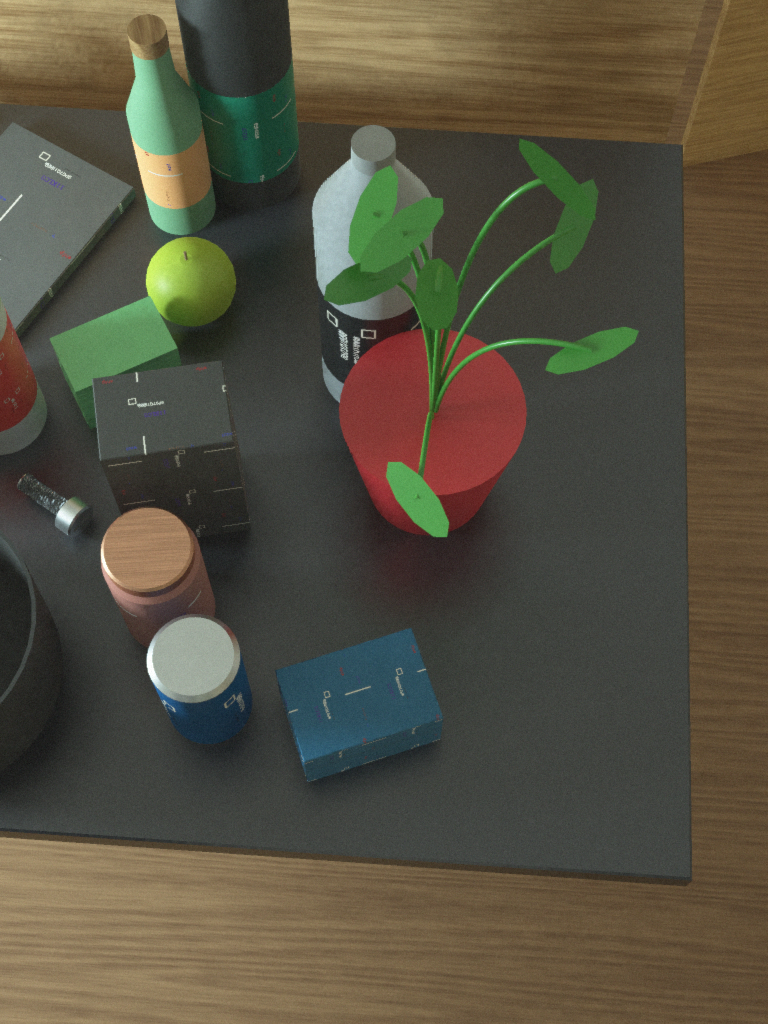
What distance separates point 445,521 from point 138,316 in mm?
368

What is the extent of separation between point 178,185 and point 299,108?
0.327 meters

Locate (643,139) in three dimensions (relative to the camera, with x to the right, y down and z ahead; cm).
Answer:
(27.2, -39.0, 155.7)

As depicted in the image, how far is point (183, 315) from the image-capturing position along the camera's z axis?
1.254 metres

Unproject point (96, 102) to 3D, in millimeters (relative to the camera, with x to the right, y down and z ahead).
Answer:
(-303, -431, 1564)

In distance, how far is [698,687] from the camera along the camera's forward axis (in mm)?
1881

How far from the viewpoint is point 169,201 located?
50.75 inches

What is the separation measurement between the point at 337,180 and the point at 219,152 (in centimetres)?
27.8

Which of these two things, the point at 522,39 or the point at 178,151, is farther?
the point at 522,39

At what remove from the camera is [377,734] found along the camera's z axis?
108.8 centimetres

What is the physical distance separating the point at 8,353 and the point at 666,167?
0.625 metres

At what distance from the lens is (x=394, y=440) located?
3.649 feet

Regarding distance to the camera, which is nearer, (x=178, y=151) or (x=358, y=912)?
(x=178, y=151)

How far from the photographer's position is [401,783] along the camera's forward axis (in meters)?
1.138

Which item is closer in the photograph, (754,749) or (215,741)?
(215,741)

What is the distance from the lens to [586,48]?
4.716 feet

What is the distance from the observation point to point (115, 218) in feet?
4.392

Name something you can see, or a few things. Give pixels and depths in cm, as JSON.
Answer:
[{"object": "bottle", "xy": [167, 134], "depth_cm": 120.7}, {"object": "bolt", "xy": [64, 509], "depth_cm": 119.5}]
